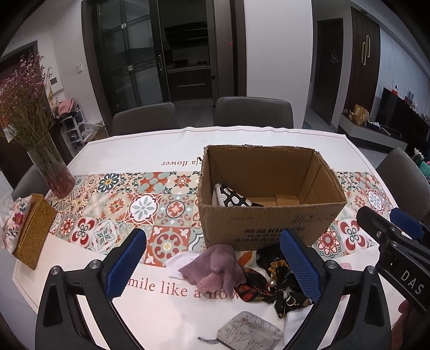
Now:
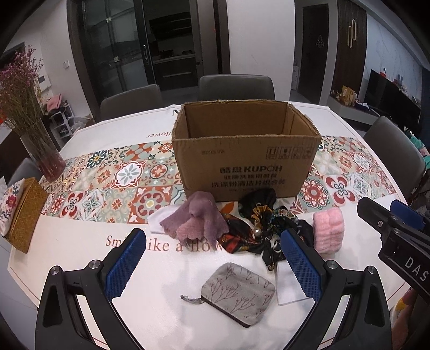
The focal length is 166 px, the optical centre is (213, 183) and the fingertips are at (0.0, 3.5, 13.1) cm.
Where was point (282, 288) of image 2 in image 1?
[288, 332]
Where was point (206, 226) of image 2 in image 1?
[226, 280]
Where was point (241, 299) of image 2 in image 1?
[252, 342]
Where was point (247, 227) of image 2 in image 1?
[264, 281]
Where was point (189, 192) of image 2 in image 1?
[209, 243]
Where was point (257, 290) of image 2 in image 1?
[268, 335]
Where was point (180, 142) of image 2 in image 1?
[208, 208]
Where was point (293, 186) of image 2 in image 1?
[311, 239]
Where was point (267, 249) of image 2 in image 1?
[279, 299]
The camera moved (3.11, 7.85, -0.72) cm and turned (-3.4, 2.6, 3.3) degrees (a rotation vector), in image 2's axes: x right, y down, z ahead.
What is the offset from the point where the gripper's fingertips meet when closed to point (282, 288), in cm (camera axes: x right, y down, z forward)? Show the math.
Match in image 1: (288, 332)
Lens distortion: too large to triangulate
Estimated depth ≈ 20.8 cm
Right of the camera ≈ 11.0 cm
Down from the camera ≈ 16.8 cm
From the fingertips = (right, down, depth) − fingertips = (11.0, 16.8, 20.8) − (0.0, 3.5, 13.1) = (11.0, 13.3, 7.7) cm
Between the fingers? no
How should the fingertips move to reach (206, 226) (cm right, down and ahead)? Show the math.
Match in image 1: (226, 280)
Lens distortion: too large to triangulate
Estimated depth ≈ 26.7 cm
Right of the camera ≈ -1.0 cm
Down from the camera ≈ 7.2 cm
From the fingertips = (right, down, depth) − fingertips = (-1.0, 7.2, 26.7) − (0.0, 3.5, 13.1) = (-1.0, 3.7, 13.6) cm
Between the fingers? no
